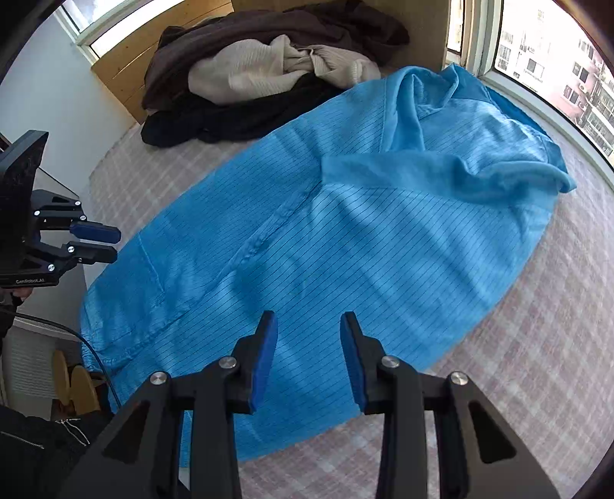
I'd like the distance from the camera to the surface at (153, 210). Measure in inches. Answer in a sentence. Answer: The camera is 10.4 inches from the surface at (153, 210).
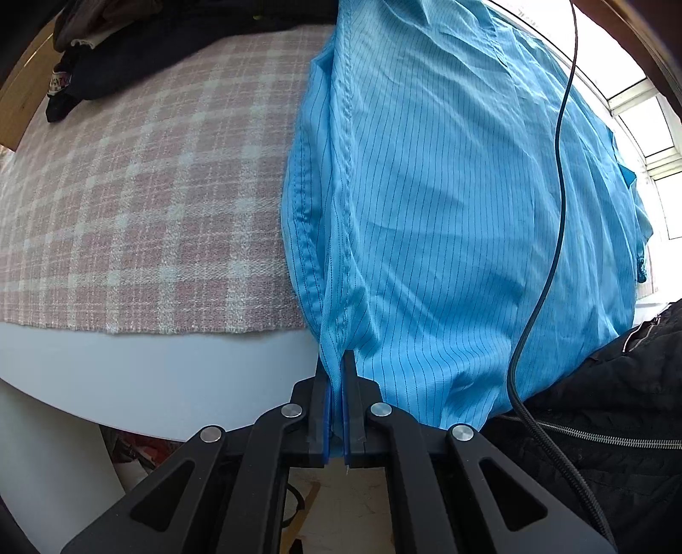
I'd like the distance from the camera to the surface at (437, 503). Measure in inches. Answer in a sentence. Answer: The camera is 1.4 inches from the surface at (437, 503).
